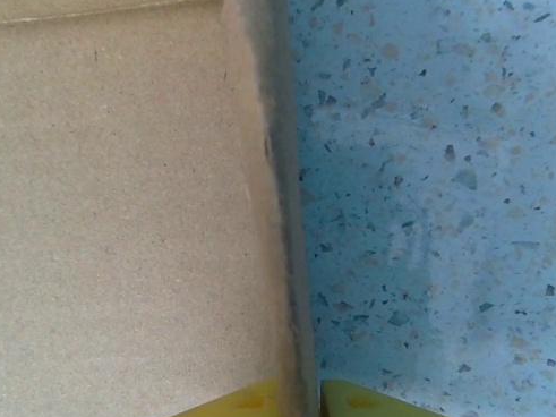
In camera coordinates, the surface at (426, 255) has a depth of 10 cm.
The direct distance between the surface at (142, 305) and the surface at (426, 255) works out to 7 cm.
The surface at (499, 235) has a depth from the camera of 10 cm.
